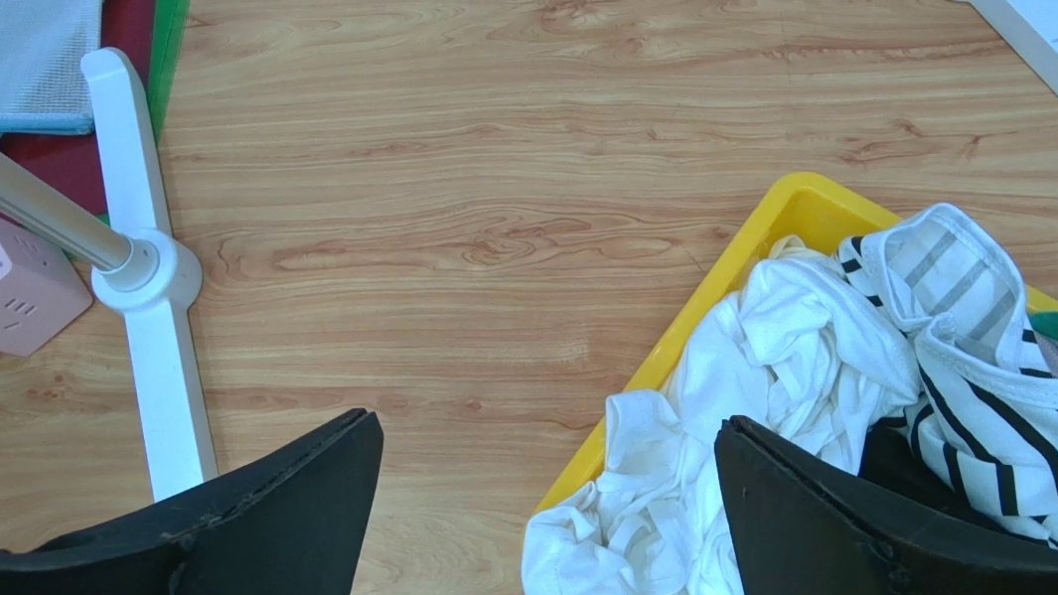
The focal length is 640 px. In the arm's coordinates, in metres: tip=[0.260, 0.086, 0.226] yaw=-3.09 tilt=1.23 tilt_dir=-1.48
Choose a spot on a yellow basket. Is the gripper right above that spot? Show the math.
Yellow basket: at (810, 210)
Where the gripper would land: (582, 504)
Error right in the image ≈ 0.123 m
Error up in the image ≈ 0.151 m
Image right, in the arm's axes = (cos(yaw), sin(yaw)) = (cos(-3.09), sin(-3.09)) = (-0.999, -0.052)
Image up, in the arm's axes = (-sin(yaw), cos(yaw)) = (0.052, -0.999)
Move = error right × image right + error up × image up = 0.123 × (-0.999, -0.052) + 0.151 × (0.052, -0.999) = (-0.115, -0.157) m
New position = tip + move = (0.260, 0.086) + (-0.115, -0.157) = (0.145, -0.071) m
Distance to move = √((-0.115)² + (-0.157)²) = 0.195 m
Lined up (within 0.02 m)? 0.195 ≥ 0.02, so no
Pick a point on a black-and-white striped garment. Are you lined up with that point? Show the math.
Black-and-white striped garment: at (1008, 428)
Where the gripper would land: (582, 504)
Error right in the image ≈ 0.168 m
Error up in the image ≈ 0.021 m
Image right, in the arm's axes = (cos(yaw), sin(yaw)) = (cos(-3.09), sin(-3.09)) = (-0.999, -0.052)
Image up, in the arm's axes = (-sin(yaw), cos(yaw)) = (0.052, -0.999)
Move = error right × image right + error up × image up = 0.168 × (-0.999, -0.052) + 0.021 × (0.052, -0.999) = (-0.167, -0.030) m
New position = tip + move = (0.260, 0.086) + (-0.167, -0.030) = (0.093, 0.056) m
Distance to move = √((-0.167)² + (-0.030)²) = 0.170 m
Lined up (within 0.02 m)? 0.170 ≥ 0.02, so no
